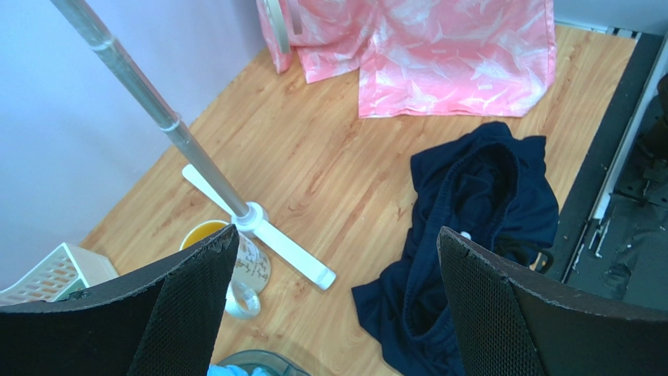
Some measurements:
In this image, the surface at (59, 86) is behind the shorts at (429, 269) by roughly 4 inches.
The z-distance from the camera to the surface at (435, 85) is 25 inches.
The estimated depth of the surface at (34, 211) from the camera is 22 inches.
